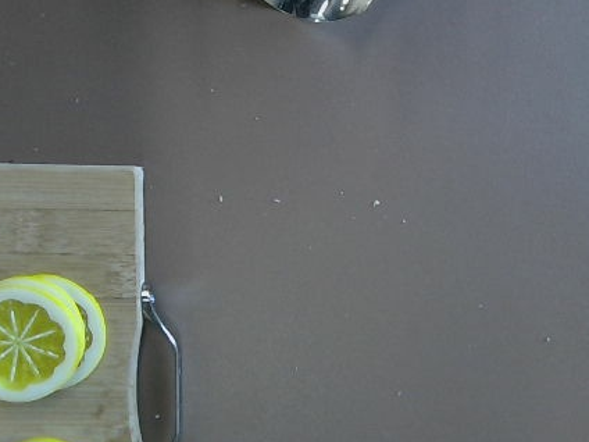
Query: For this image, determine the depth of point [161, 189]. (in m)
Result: Point [161, 189] has a depth from the camera of 0.330 m.
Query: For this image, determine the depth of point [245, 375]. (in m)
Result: Point [245, 375] has a depth from the camera of 0.351 m.
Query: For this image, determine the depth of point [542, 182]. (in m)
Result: Point [542, 182] has a depth from the camera of 0.340 m.
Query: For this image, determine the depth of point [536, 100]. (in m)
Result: Point [536, 100] has a depth from the camera of 0.332 m.
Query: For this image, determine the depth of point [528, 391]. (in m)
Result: Point [528, 391] has a depth from the camera of 0.361 m.
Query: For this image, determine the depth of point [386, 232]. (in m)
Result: Point [386, 232] has a depth from the camera of 0.340 m.
